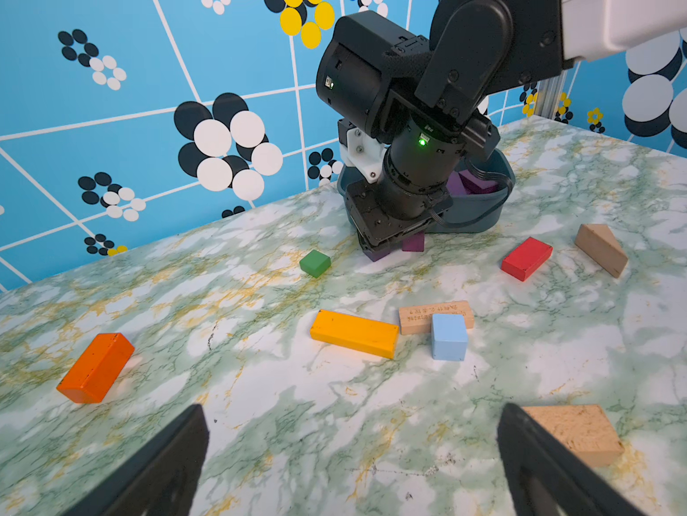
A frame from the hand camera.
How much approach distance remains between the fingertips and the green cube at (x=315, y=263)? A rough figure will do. 29cm
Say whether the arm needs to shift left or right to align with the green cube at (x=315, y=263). left
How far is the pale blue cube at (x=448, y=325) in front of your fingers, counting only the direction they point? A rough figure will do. 16cm
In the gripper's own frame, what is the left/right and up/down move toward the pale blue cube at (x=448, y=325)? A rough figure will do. right 10cm and down 10cm
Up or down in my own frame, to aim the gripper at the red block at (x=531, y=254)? down
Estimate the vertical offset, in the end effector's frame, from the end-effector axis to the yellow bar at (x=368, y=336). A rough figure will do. down 12cm
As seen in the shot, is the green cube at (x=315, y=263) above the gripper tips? yes
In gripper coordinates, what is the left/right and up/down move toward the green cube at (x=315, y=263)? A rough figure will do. left 4cm and down 11cm
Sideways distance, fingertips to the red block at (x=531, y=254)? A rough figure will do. right 23cm
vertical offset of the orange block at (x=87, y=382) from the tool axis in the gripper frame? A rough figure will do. down 15cm
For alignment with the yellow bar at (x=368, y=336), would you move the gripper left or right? right
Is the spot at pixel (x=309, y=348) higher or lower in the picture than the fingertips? higher
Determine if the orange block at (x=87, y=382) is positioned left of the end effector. yes
